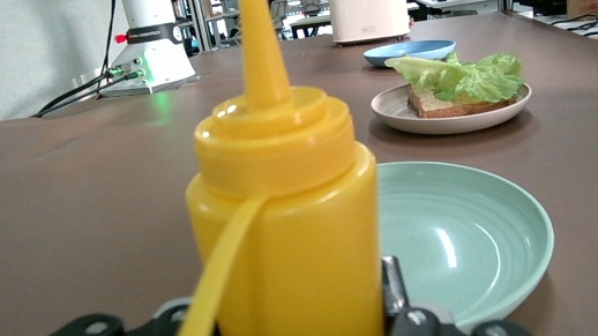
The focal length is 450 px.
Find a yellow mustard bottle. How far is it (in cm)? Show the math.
Position in the image: (299, 318)
Opposite edges: (187, 191), (376, 182)
Apparent size = √((376 - 187)² + (191 - 182)²) = 189 px
True size ≈ 4.3 cm
Depth = focal length · true size / apparent size = 450 · 4.3 / 189 = 10.2 cm
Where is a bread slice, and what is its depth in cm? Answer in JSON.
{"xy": [421, 98], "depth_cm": 56.3}
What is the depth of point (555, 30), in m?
1.10
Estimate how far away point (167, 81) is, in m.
1.08
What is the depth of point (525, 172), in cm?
38.7
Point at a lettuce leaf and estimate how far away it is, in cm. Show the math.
Position in the image: (491, 80)
Opposite edges: (403, 76), (520, 76)
Apparent size = 520 - 403 = 117 px
True size ≈ 14.5 cm
Depth = focal length · true size / apparent size = 450 · 14.5 / 117 = 55.8 cm
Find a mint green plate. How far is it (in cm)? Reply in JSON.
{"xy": [471, 237], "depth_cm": 29.5}
